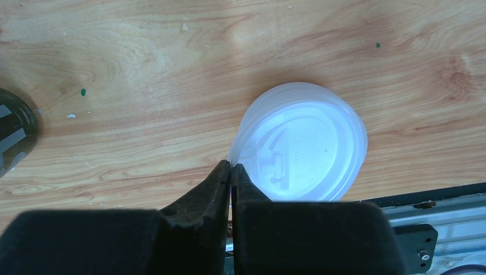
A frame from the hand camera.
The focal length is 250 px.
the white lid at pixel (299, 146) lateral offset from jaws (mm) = right 47
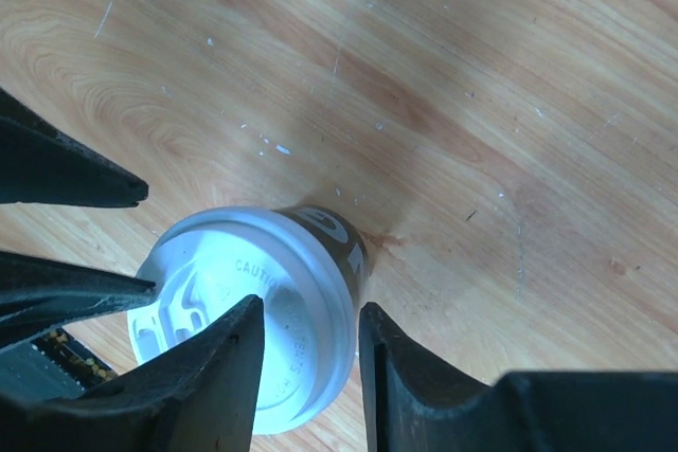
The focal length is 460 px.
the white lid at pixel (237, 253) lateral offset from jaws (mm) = left 23
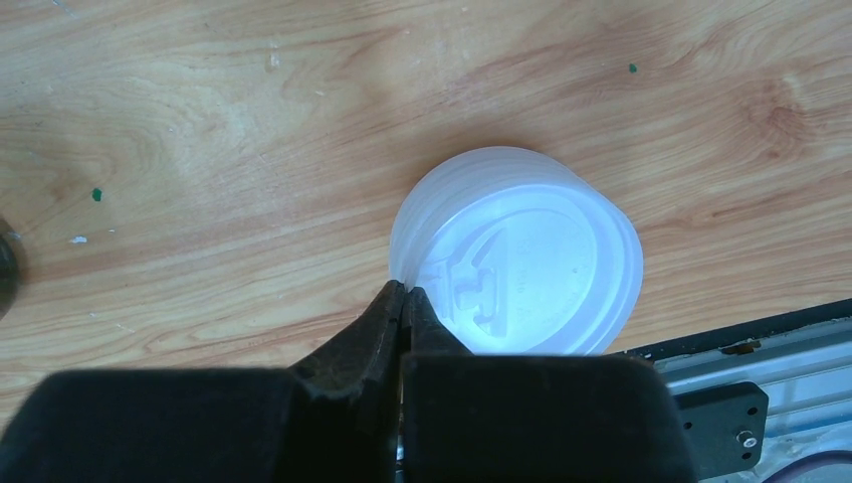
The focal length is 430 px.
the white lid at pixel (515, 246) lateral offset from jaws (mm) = right 41
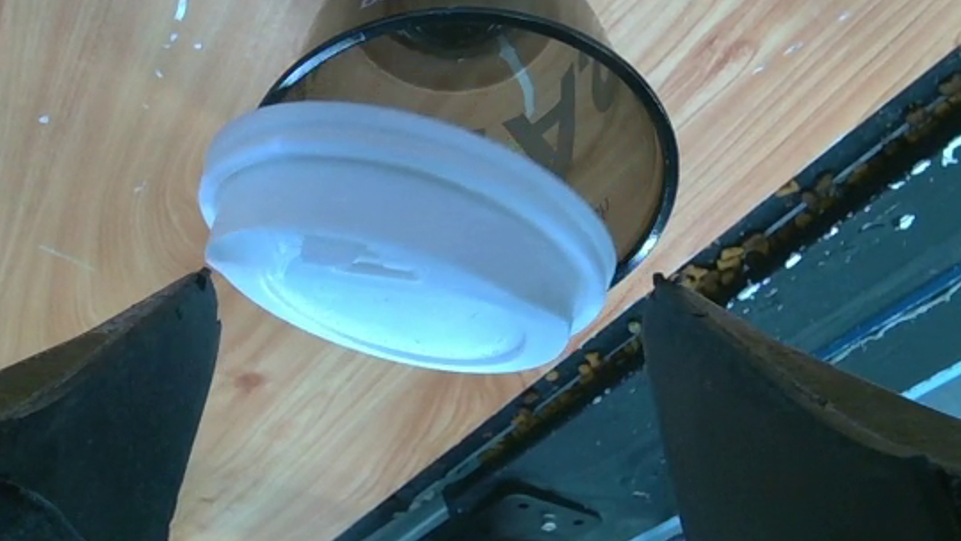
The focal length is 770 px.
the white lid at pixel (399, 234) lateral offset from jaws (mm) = left 4
